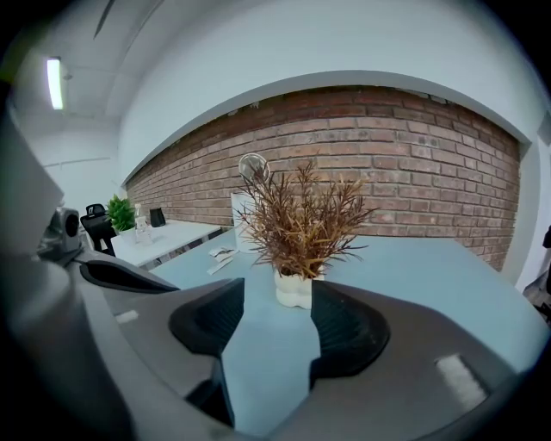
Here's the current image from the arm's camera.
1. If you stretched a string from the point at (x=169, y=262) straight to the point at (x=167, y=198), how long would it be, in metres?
0.978 m
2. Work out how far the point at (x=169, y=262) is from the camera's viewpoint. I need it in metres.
0.371 m
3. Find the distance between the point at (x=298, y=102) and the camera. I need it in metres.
0.475 m
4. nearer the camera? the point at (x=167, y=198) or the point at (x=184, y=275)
the point at (x=184, y=275)
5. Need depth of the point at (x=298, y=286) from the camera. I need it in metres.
0.203 m
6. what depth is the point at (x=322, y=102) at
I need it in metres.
0.441 m
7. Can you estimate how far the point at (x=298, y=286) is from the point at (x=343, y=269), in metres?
0.187 m
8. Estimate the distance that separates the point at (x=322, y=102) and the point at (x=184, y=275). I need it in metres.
0.824 m
